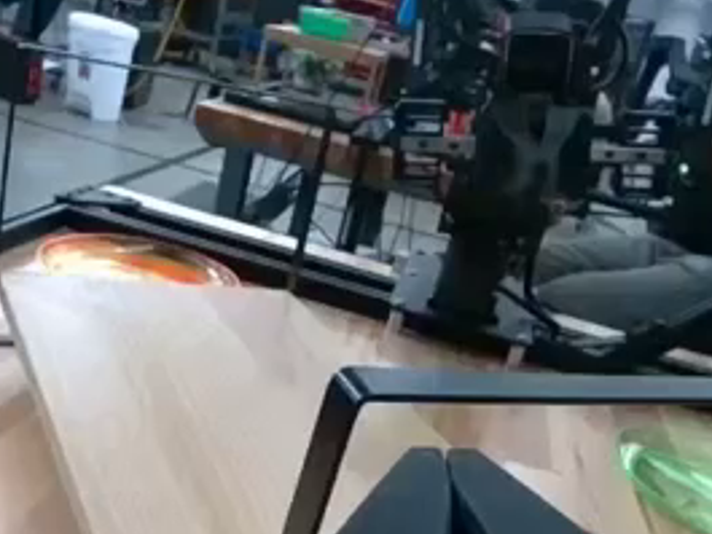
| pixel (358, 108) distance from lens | 6.2 feet |
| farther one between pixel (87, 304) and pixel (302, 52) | pixel (302, 52) |
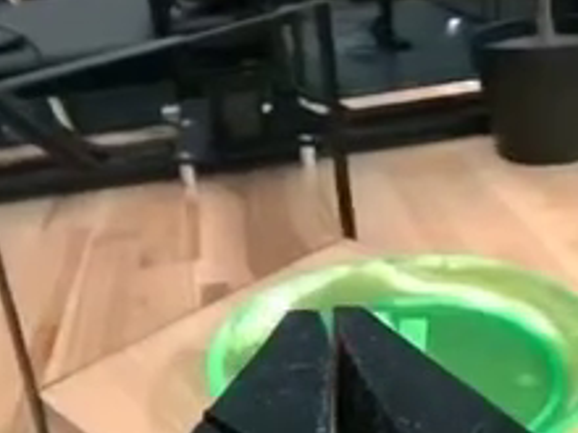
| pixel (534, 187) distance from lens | 2.1 feet |
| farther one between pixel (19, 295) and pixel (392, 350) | pixel (19, 295) |
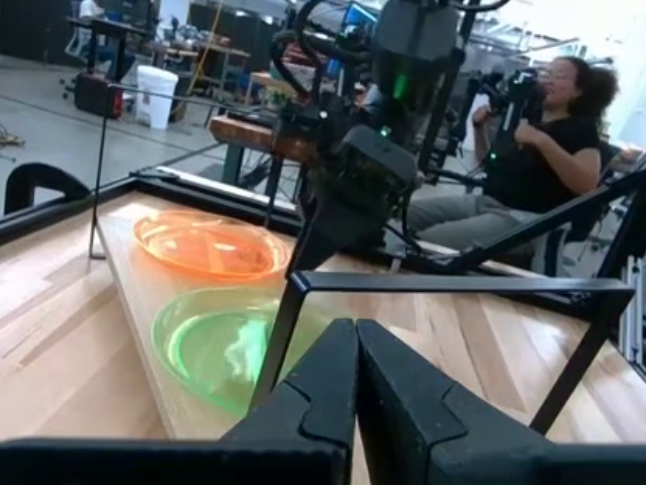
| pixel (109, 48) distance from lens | 15.0 feet |
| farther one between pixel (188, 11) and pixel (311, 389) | pixel (188, 11) |
